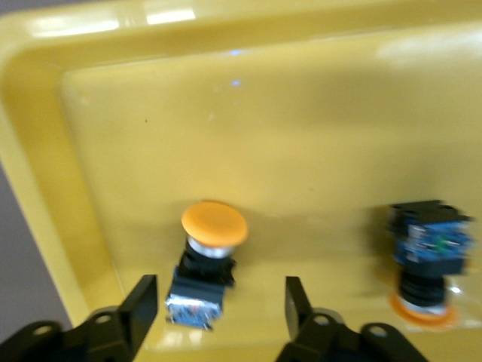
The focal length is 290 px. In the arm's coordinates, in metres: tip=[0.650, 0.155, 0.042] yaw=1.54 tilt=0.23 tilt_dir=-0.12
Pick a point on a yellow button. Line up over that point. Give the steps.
Yellow button: at (216, 225)
Where the gripper would land: (225, 268)
Gap right in the picture: about -0.005 m
Gap up in the picture: about 0.028 m
Picture right, in the arm's axes = (cos(yaw), sin(yaw)) = (cos(1.54), sin(1.54)) = (0.031, 1.000)
Picture up, in the arm's axes = (-sin(yaw), cos(yaw)) = (-1.000, 0.031)
Move = gap right * picture right + gap up * picture up = -0.005 * (0.031, 1.000) + 0.028 * (-1.000, 0.031) = (-0.028, -0.004) m
Target = tip + move = (0.650, 0.155) + (-0.028, -0.004) = (0.622, 0.151) m
Distance to move = sqrt((-0.028)^2 + (-0.004)^2) = 0.028 m
Lined up before the move (within 0.02 m)? 0.028 >= 0.02, so no
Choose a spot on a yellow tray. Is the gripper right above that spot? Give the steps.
Yellow tray: at (309, 115)
Where the gripper would land: (225, 268)
Gap right in the picture: about 0.050 m
Gap up in the picture: about 0.091 m
Picture right, in the arm's axes = (cos(yaw), sin(yaw)) = (cos(1.54), sin(1.54)) = (0.031, 1.000)
Picture up, in the arm's axes = (-sin(yaw), cos(yaw)) = (-1.000, 0.031)
Move = gap right * picture right + gap up * picture up = 0.050 * (0.031, 1.000) + 0.091 * (-1.000, 0.031) = (-0.089, 0.053) m
Target = tip + move = (0.650, 0.155) + (-0.089, 0.053) = (0.561, 0.208) m
Distance to move = sqrt((-0.089)^2 + 0.053^2) = 0.104 m
Lined up (within 0.02 m)? 0.104 >= 0.02, so no
